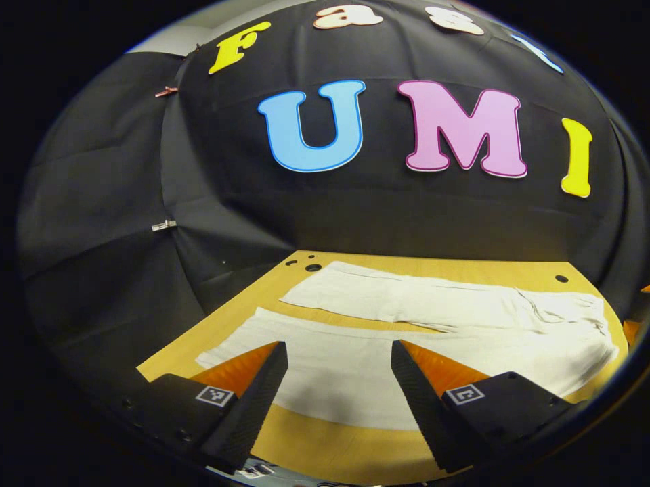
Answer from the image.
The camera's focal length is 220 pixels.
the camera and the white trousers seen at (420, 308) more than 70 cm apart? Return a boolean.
false

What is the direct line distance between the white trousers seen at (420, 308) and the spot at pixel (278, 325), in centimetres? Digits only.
32.6

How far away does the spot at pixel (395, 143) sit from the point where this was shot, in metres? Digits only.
0.484

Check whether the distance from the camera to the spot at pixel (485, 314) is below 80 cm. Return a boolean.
true

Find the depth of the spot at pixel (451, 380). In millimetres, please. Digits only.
80

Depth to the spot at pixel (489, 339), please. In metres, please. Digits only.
0.290

